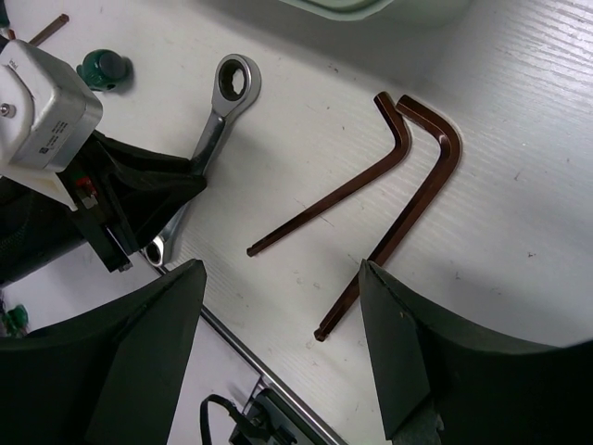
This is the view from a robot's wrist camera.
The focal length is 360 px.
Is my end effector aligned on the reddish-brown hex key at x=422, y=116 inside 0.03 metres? nope
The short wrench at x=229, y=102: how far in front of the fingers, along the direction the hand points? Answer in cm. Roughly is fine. 16 centimetres
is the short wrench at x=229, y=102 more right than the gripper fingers nope
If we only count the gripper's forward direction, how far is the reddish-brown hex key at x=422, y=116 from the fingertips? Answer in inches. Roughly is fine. 4 inches
